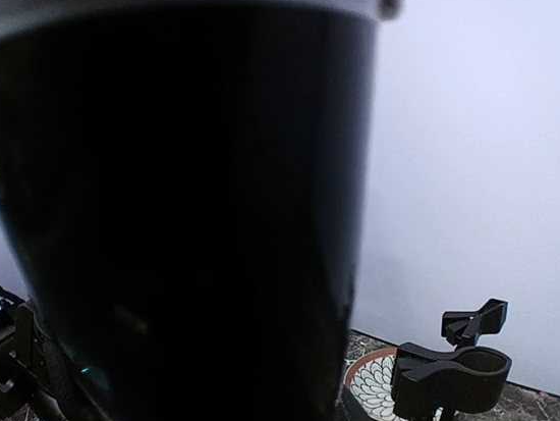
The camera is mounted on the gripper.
Looking at the surface at [41, 357] and the surface at [417, 195], the camera sits closer to the surface at [41, 357].
The distance between the lens and the surface at [473, 188] is 0.533m.
Depth comparison of the surface at [429, 274] and the surface at [528, 257]: the farther is the surface at [429, 274].
The camera is separated from the surface at [512, 107] by 0.461m.
From the lens, the surface at [497, 24] is about 0.444m away.
